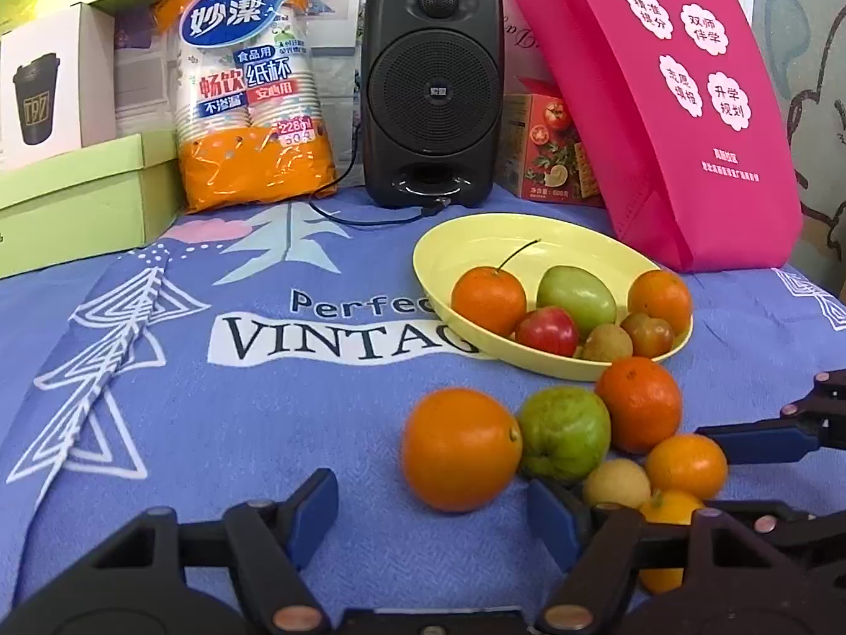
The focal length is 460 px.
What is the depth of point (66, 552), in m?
0.115
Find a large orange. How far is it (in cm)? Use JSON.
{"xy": [461, 449], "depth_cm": 14.3}
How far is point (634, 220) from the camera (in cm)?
34.7
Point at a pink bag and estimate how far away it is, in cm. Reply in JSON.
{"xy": [681, 117], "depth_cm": 33.5}
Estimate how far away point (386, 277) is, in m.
0.294
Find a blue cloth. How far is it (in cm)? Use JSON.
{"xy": [166, 409], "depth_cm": 17.8}
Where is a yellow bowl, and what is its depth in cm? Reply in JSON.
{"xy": [476, 241], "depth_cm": 33.3}
